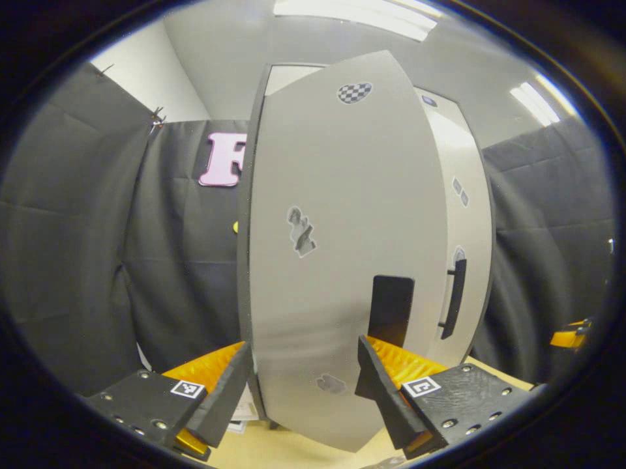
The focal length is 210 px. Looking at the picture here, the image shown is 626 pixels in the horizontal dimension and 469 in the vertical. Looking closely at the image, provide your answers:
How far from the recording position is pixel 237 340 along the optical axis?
2.339 feet

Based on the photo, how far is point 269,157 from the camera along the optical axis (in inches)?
11.62

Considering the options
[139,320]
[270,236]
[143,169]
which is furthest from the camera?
[143,169]

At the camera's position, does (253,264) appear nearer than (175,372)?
No

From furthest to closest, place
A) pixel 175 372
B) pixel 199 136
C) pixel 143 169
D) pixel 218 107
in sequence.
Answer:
pixel 218 107 > pixel 199 136 > pixel 143 169 > pixel 175 372

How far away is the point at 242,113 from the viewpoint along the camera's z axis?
2.123 meters

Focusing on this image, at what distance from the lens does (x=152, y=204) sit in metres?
0.682

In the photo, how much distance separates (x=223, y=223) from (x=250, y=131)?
22.06 inches

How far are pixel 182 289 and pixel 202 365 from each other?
0.760m

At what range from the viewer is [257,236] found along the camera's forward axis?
30.0cm

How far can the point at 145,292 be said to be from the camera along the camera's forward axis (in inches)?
23.74

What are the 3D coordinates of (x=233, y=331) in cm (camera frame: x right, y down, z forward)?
(-31.5, 45.0, 71.6)

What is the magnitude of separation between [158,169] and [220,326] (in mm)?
830

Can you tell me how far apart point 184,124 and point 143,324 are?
1115 mm

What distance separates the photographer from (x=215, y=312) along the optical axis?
708 millimetres

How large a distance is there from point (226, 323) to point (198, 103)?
97.05 inches

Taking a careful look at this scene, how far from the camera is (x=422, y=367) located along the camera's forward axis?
8.1cm

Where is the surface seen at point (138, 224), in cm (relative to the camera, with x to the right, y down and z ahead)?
(-72.1, -5.3, 64.2)

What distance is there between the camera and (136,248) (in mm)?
621

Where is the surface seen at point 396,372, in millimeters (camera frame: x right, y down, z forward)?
(47, 83, 82)

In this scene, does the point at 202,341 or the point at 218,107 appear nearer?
the point at 202,341

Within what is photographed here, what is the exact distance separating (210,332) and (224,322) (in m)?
0.085

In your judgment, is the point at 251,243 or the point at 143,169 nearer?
the point at 251,243
